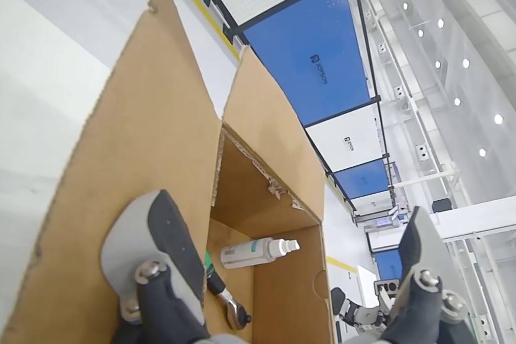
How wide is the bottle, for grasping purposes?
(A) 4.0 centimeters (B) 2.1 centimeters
(A) 4.0 centimeters
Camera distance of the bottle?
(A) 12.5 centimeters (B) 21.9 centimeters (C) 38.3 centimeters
(C) 38.3 centimeters
